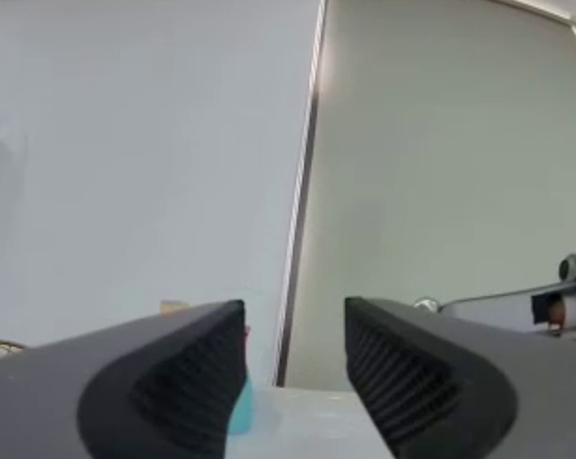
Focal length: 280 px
Measure how much further back the point at column 333, row 0 is relative to the point at column 192, row 29.
[A] 101 millimetres
[B] 184 millimetres
Answer: [B]
The point at column 394, row 96 vs the point at column 211, row 251, which is nearer the lens?
[A] the point at column 394, row 96
[B] the point at column 211, row 251
Answer: [B]
Check whether the distance from the camera to the point at column 267, row 12 exceeds 600 millimetres.
[A] Yes
[B] No
Answer: [A]
is the point at column 357, row 70 nearer to camera compared to the point at column 394, row 296
[A] Yes
[B] No
Answer: [B]
For the log: distance between the point at column 394, row 296 and the point at column 211, row 251?
[A] 351 millimetres
[B] 512 millimetres
[C] 241 millimetres
Answer: [B]
How far is the point at column 357, row 70 to the point at column 394, row 96?
[A] 613 millimetres
[B] 178 millimetres
[C] 331 millimetres
Answer: [B]
